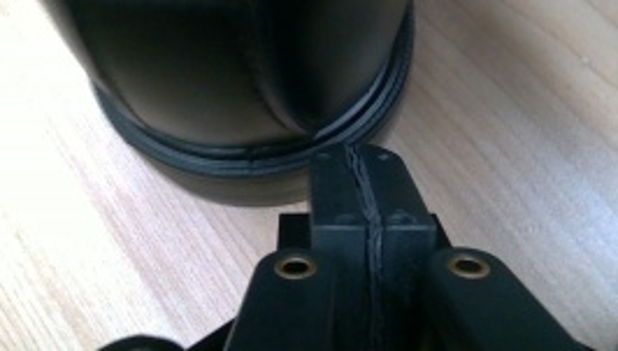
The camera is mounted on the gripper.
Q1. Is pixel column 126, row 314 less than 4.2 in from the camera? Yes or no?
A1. no

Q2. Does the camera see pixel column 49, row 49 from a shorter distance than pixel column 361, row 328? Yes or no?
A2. no

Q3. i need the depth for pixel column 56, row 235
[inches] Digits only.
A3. 6.3

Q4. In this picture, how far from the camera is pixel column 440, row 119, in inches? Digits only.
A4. 6.1

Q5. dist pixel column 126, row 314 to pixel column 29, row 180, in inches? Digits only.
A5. 2.1

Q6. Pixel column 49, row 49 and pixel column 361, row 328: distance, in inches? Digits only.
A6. 5.5

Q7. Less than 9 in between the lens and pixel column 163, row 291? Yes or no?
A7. yes

